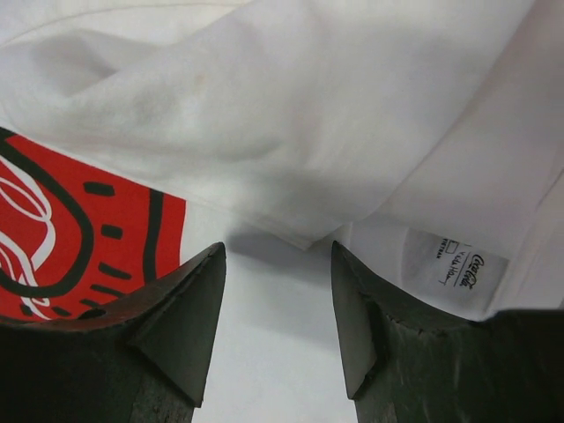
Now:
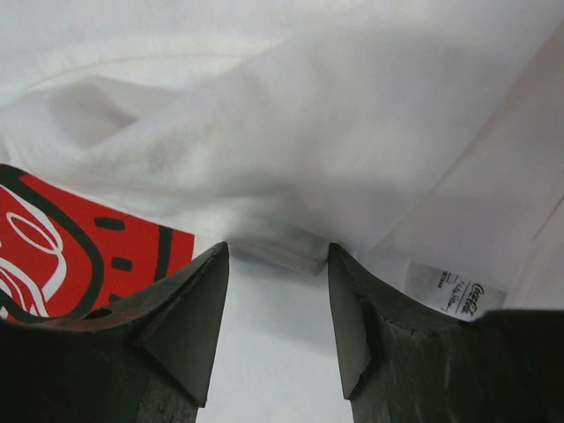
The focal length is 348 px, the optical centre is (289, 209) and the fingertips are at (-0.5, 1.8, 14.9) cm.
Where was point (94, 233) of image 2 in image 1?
[83, 199]
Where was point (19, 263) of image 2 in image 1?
[8, 230]
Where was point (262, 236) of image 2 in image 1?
[256, 205]
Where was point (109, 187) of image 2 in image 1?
[98, 144]
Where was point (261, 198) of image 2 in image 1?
[255, 161]
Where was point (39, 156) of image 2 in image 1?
[24, 109]
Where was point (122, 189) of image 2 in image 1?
[112, 146]
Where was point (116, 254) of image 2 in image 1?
[106, 221]
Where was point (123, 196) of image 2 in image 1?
[113, 156]
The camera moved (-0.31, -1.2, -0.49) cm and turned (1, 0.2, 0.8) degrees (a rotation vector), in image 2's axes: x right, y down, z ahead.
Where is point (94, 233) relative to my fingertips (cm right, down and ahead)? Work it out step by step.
Same point in image 1: (83, 199)
Lens distortion: small
With the camera's turn undone = (83, 199) rotated by (-1, -0.2, -0.8) degrees = (81, 208)
Parallax in y = 208 - 233 = -25 px
Pixels from centre = 208 - 209 = -1 px
Depth = (focal length * move down - pixels from centre * move ahead) / parallax = (348 * (-1.2) - (-1) * (-0.49)) / (-25) = (-417.6 - 0.49) / (-25) = -418.09 / (-25) = 16.7 cm
Right of the camera = (x - centre x) * depth / focal length = (94 - 289) * 16.7 / 348 = -9.4 cm
Down from the camera = (y - centre y) * depth / focal length = (233 - 209) * 16.7 / 348 = 1.2 cm
Offset = (right, down, depth) - fingertips = (-9.4, 1.2, 16.7) - (-0.5, 1.8, 14.9) = (-8.9, -0.6, 1.8) cm
Would the fingertips close on that exact spot? no
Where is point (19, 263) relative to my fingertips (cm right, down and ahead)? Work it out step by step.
Same point in image 1: (8, 230)
Lens distortion: small
With the camera's turn undone = (8, 230) rotated by (-1, -0.2, -0.8) degrees = (6, 240)
Parallax in y = 240 - 263 = -23 px
Pixels from centre = 240 - 209 = 31 px
Depth = (focal length * move down - pixels from centre * move ahead) / parallax = (348 * (-1.2) - 31 * (-0.49)) / (-23) = (-417.6 - (-15.19)) / (-23) = -402.41 / (-23) = 17.5 cm
Right of the camera = (x - centre x) * depth / focal length = (19 - 289) * 17.5 / 348 = -13.6 cm
Down from the camera = (y - centre y) * depth / focal length = (263 - 209) * 17.5 / 348 = 2.7 cm
Offset = (right, down, depth) - fingertips = (-13.6, 2.7, 17.5) - (-0.5, 1.8, 14.9) = (-13.1, 0.9, 2.6) cm
Would the fingertips close on that exact spot? no
